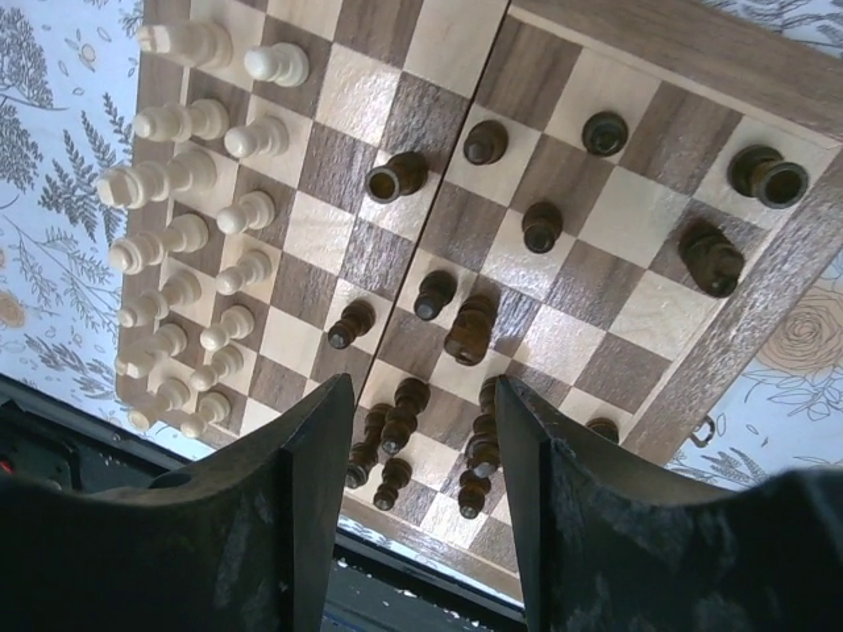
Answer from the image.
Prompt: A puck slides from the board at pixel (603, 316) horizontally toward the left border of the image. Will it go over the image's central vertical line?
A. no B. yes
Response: B

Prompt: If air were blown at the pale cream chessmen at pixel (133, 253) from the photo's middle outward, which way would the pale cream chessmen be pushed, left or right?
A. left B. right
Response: A

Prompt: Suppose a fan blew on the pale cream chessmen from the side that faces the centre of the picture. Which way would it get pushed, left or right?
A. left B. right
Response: A

